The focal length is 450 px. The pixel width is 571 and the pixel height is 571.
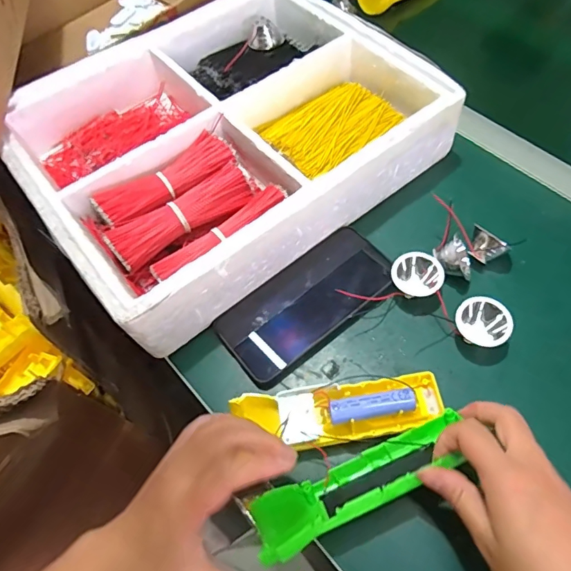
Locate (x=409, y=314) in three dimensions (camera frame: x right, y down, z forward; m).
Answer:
(0.114, 0.026, 0.401)

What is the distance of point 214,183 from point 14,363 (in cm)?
26.3

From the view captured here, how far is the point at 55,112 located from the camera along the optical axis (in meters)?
0.508

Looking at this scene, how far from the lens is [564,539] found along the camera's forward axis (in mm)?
227

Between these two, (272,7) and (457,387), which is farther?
(272,7)

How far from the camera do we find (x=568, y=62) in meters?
1.249

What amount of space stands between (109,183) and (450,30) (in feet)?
4.126

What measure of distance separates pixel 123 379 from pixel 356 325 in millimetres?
551

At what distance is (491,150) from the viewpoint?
481 millimetres

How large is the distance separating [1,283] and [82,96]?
0.716ft

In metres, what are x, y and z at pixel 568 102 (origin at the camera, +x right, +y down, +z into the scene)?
(0.878, -0.567, 1.322)

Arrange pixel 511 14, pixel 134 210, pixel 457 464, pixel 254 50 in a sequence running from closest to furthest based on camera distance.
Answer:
pixel 457 464, pixel 134 210, pixel 254 50, pixel 511 14

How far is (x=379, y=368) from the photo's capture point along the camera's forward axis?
0.383 m

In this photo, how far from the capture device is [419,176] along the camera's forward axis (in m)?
0.475

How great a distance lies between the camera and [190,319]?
389 millimetres

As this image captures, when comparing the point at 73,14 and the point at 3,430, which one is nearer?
the point at 3,430

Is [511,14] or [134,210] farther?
[511,14]

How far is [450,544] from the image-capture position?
12.26 inches

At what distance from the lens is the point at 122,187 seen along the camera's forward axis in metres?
0.429

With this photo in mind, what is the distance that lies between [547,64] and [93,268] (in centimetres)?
144.9

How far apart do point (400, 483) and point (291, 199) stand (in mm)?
237

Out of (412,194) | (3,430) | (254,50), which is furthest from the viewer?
(254,50)

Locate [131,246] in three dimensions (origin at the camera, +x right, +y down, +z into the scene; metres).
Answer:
(-0.130, -0.034, 0.399)
